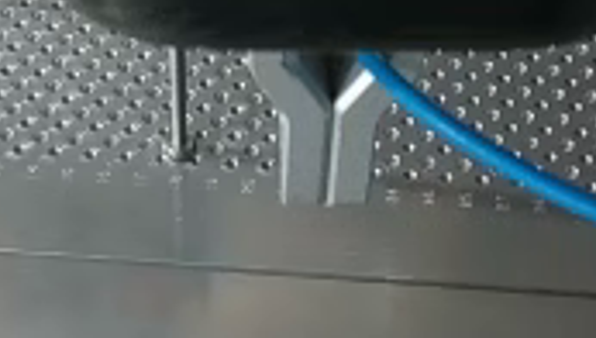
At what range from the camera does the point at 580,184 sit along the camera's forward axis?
58.5 centimetres

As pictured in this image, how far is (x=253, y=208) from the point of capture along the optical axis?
567mm

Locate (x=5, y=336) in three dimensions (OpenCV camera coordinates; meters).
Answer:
(-0.142, 0.081, 0.507)

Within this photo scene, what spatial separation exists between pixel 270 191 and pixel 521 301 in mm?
143

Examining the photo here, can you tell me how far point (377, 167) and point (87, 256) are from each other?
0.551 feet

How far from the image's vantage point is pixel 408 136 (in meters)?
0.608

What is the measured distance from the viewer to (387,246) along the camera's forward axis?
558 millimetres

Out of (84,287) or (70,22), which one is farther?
(70,22)

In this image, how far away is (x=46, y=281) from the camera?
20.82 inches

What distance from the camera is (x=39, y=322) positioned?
20.21 inches

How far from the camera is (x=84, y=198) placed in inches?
22.17

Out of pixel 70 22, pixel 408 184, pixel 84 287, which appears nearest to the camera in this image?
pixel 84 287

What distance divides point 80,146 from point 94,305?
105 mm

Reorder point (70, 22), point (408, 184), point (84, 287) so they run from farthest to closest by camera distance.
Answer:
point (70, 22) → point (408, 184) → point (84, 287)

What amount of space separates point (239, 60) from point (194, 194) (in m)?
0.110

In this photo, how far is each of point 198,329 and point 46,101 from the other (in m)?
0.177

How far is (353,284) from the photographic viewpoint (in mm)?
541

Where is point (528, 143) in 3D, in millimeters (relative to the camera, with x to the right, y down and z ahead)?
(133, -15, 612)

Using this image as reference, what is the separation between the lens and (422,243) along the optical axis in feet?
1.840

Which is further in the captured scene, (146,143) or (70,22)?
(70,22)

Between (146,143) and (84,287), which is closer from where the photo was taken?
(84,287)

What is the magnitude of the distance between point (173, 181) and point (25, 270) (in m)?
0.094

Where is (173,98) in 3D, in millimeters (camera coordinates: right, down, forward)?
(-66, -38, 556)
